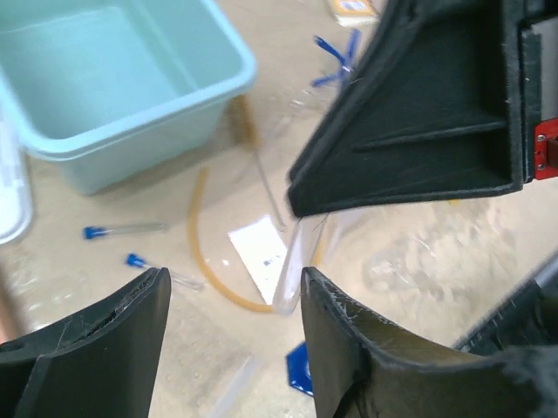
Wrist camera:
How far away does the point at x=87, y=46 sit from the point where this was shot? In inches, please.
18 inches

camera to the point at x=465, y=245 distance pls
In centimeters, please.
55 centimeters

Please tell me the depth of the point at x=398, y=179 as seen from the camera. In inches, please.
6 inches

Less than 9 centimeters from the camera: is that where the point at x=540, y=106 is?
no

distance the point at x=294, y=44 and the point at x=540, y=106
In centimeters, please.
52 centimeters

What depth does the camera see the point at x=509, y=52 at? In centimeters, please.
11 centimeters

